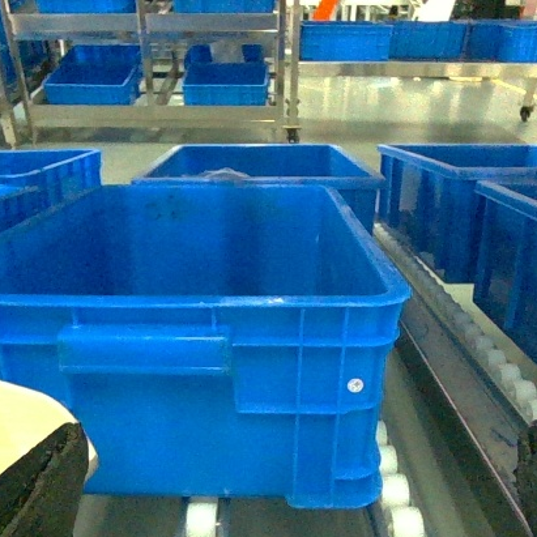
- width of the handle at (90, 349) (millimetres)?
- About 29 millimetres
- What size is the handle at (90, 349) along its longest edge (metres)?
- About 0.101 metres
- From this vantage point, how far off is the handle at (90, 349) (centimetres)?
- About 31.0 centimetres
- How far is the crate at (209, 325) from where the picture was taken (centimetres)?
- About 31.4 centimetres
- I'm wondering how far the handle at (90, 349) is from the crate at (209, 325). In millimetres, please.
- About 71 millimetres
